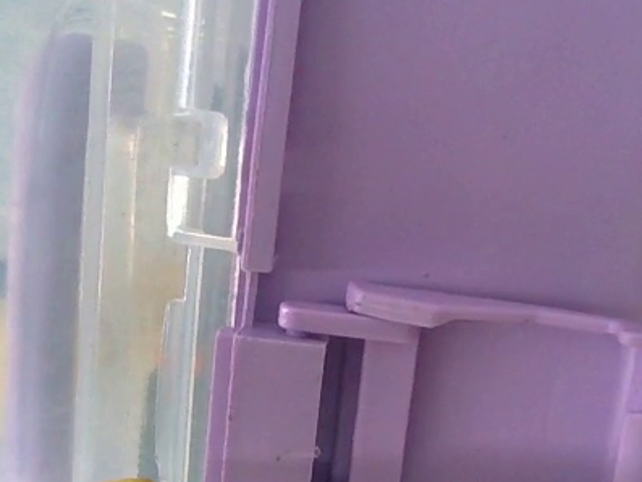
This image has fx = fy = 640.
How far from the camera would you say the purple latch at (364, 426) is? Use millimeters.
Looks like 83 mm.
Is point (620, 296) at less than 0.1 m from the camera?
Yes
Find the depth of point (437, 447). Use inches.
It's about 3.4 in away.
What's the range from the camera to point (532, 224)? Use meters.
About 0.084 m from the camera.
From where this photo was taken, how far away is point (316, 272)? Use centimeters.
Depth: 8.6 cm.
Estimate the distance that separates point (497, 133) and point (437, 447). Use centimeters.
Around 4.3 cm.
